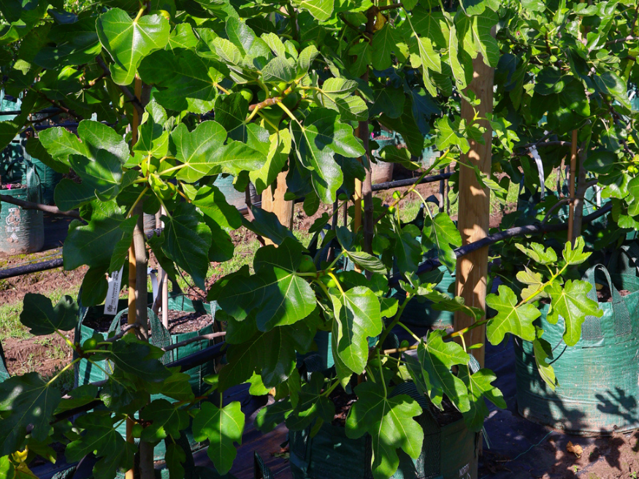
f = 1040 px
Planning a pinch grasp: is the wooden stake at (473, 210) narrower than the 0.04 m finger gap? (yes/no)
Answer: no
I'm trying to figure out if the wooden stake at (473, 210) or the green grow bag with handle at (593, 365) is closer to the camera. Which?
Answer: the wooden stake
